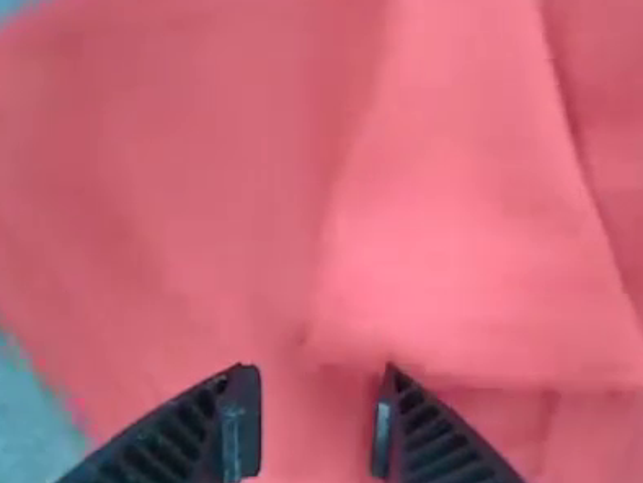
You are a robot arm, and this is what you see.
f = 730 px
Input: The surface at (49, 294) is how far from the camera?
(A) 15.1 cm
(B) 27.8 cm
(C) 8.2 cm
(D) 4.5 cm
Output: (A) 15.1 cm
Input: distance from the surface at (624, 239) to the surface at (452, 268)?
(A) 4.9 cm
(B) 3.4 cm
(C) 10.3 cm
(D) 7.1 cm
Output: (B) 3.4 cm
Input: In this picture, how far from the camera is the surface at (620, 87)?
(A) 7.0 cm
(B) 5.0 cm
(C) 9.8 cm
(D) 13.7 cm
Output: (D) 13.7 cm
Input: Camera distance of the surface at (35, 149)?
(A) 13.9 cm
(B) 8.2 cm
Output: (A) 13.9 cm
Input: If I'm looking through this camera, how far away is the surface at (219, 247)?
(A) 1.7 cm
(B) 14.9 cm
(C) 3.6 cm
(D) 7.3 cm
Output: (B) 14.9 cm
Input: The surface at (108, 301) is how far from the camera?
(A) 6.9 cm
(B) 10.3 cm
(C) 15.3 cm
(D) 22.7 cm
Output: (C) 15.3 cm
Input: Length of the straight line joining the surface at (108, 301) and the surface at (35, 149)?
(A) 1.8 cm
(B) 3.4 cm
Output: (B) 3.4 cm
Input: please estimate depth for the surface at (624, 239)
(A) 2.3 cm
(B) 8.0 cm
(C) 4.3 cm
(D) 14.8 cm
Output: (D) 14.8 cm
